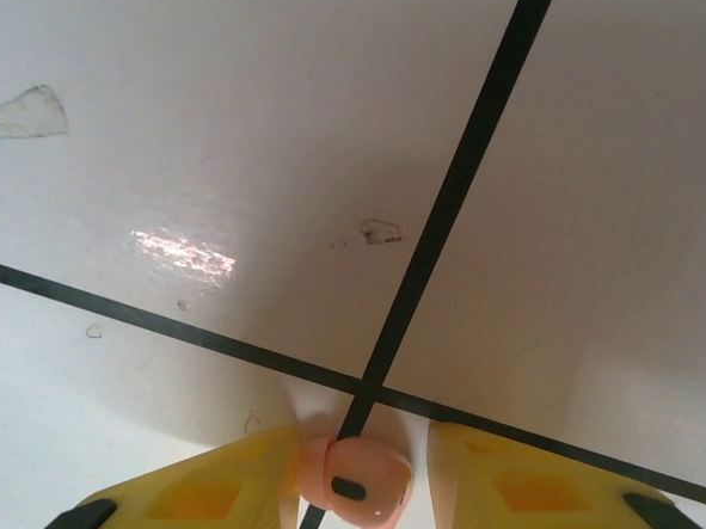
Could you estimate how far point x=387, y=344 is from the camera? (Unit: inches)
Approx. 3.2 in
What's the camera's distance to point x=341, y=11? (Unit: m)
Approx. 0.062 m
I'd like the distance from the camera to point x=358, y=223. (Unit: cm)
Approx. 7.4 cm
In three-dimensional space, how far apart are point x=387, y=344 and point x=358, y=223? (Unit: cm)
Approx. 2.3 cm
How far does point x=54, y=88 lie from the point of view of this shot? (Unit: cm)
Approx. 6.9 cm
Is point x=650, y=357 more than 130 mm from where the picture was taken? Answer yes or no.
No
